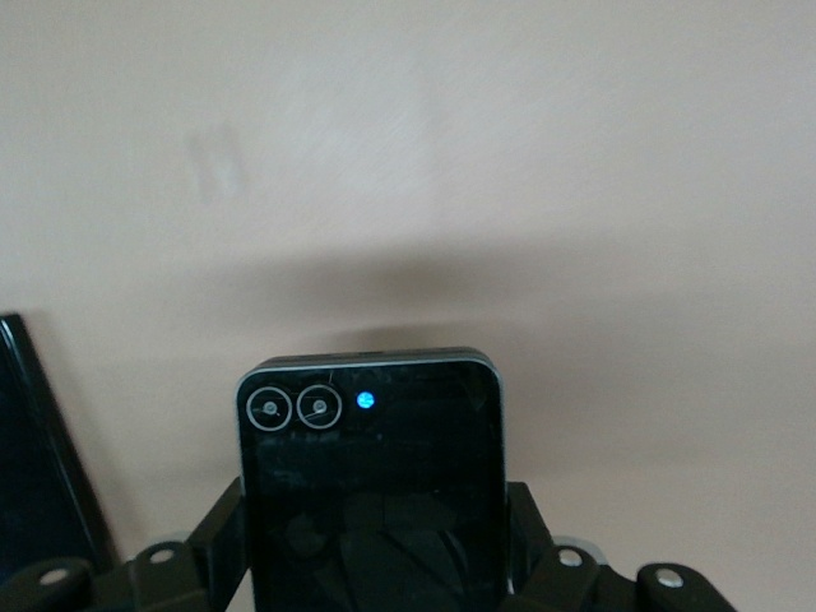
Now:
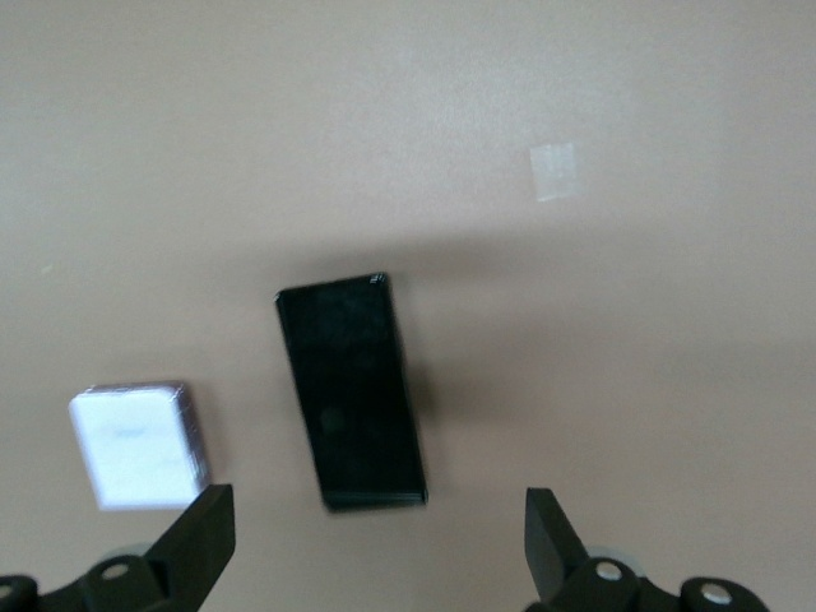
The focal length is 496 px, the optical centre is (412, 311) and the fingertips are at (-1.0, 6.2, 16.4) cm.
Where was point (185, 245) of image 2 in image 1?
out of view
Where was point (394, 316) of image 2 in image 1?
[45, 373]
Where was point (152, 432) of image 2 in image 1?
out of view
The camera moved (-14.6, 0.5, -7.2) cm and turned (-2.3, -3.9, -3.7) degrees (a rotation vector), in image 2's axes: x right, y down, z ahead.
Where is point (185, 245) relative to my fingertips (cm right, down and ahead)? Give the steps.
In image 1: out of view, so can't triangulate
Estimated depth ≈ 30.7 cm
Right of the camera = (x − centre x) × depth / focal length = (185 − 412) × 30.7 / 496 = -14.1 cm
Down from the camera = (y − centre y) × depth / focal length = (245 − 311) × 30.7 / 496 = -4.1 cm
From the fingertips = (right, down, depth) − fingertips = (-14.1, -4.1, 30.7) − (-1.0, 6.2, 16.4) = (-13.1, -10.3, 14.3) cm
If I closed now, would that point be between the fingertips? no
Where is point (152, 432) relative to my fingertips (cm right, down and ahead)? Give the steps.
In image 1: out of view, so can't triangulate
Estimated depth ≈ 32.9 cm
Right of the camera ≈ -17.4 cm
Down from the camera ≈ 8.1 cm
From the fingertips = (right, down, depth) − fingertips = (-17.4, 8.1, 32.9) − (-1.0, 6.2, 16.4) = (-16.4, 1.9, 16.5) cm
If I closed now, would that point be between the fingertips? no
